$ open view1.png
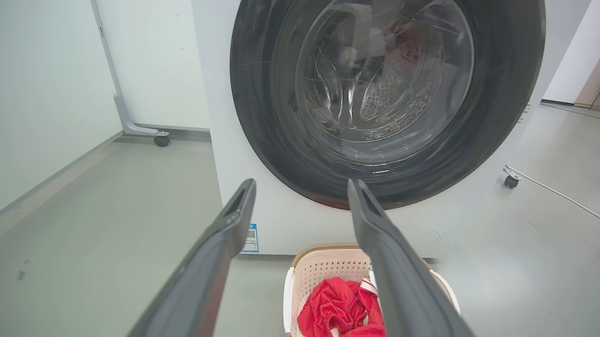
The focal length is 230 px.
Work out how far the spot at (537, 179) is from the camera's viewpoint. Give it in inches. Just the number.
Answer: 45.3
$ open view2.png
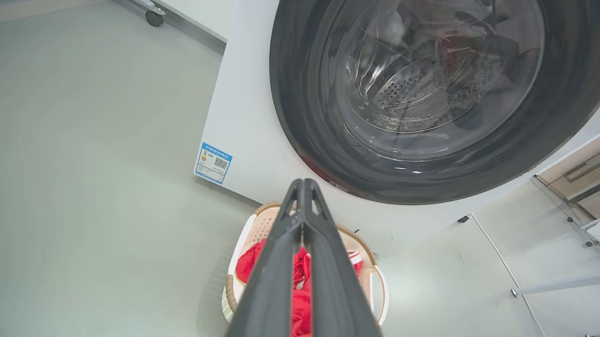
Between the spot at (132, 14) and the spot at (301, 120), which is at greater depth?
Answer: spot at (132, 14)
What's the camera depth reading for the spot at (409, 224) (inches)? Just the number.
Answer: 22.6
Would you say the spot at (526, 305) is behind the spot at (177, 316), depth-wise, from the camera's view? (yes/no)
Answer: yes
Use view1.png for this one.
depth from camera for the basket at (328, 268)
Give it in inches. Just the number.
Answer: 21.2
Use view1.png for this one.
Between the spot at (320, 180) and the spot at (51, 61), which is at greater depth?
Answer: spot at (51, 61)
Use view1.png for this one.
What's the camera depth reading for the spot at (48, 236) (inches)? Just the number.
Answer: 25.9
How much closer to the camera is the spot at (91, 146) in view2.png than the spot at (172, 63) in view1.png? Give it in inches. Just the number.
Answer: 19.2
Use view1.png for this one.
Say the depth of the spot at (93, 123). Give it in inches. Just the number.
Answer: 34.1
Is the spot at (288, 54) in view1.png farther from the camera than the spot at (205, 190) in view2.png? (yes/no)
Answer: no
